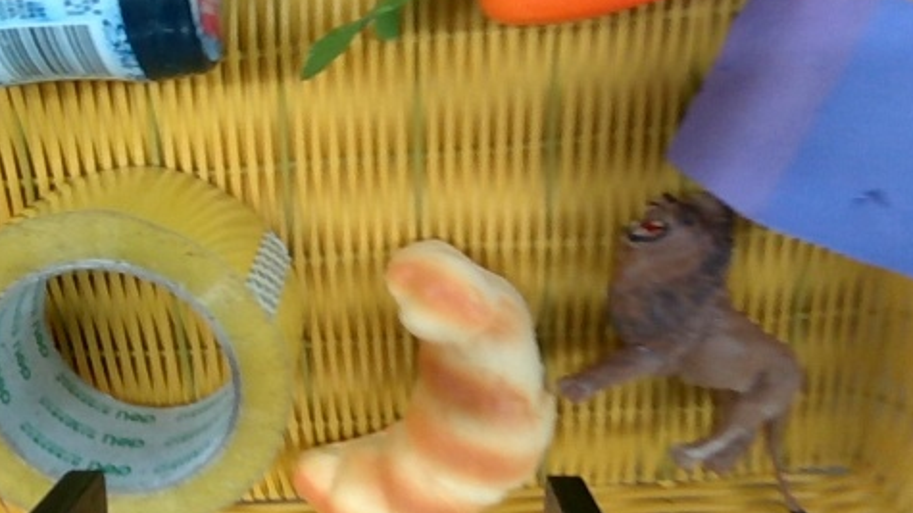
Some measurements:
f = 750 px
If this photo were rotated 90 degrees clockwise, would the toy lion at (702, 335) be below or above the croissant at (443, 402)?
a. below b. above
a.
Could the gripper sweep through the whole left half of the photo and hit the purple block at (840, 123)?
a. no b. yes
a.
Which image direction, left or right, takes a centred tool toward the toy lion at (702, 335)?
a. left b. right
b.
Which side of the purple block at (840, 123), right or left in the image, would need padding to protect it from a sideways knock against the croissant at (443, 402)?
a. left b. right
a.
